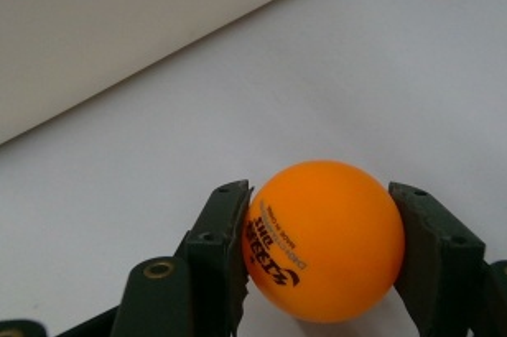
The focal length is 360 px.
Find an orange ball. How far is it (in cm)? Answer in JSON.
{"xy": [323, 235], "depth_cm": 6.2}
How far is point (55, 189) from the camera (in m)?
0.15
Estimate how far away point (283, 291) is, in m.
0.07
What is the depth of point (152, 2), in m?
0.14
